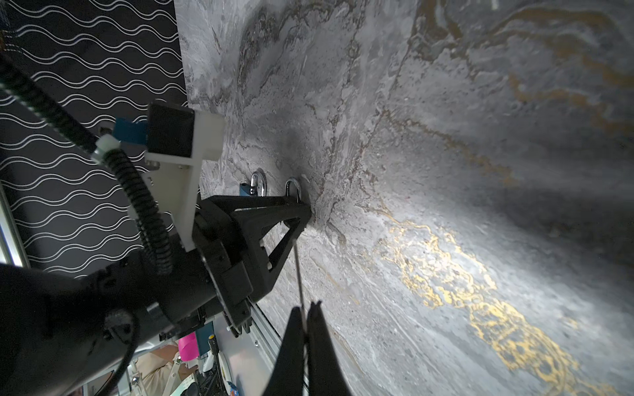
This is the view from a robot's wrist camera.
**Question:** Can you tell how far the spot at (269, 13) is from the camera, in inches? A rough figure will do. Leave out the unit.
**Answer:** 9

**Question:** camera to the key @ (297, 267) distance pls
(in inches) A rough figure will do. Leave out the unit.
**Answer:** 10

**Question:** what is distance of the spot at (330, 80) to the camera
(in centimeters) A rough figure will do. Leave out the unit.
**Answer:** 17

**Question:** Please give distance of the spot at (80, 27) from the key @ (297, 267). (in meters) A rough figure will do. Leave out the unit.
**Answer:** 0.70

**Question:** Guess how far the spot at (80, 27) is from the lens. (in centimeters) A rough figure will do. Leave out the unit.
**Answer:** 50

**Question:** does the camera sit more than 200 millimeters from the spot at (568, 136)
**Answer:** no

